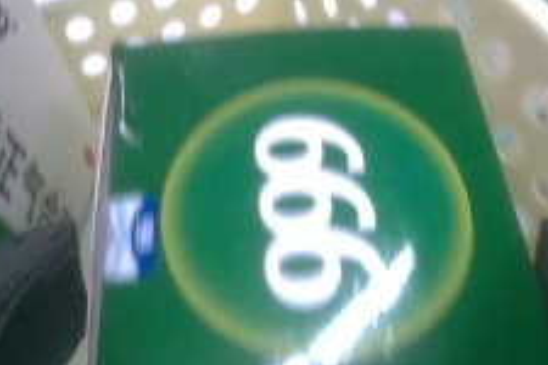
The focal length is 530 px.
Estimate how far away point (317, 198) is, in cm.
8.3
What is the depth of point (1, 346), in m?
0.067
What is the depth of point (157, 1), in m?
0.172
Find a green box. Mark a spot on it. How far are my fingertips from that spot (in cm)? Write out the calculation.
Where the fingertips would meet: at (298, 247), depth ≈ 11.4 cm
Green box: at (322, 339), depth ≈ 7.5 cm
Ahead = object depth − fingertip depth = 7.5 − 11.4 = -3.9 cm
Right of the fingertips ≈ 0.0 cm
Down from the fingertips ≈ 1.1 cm
Straight-line distance = √(ahead² + right² + down²) = √((-3.9)² + 0.0² + 1.1²) = 4.1 cm
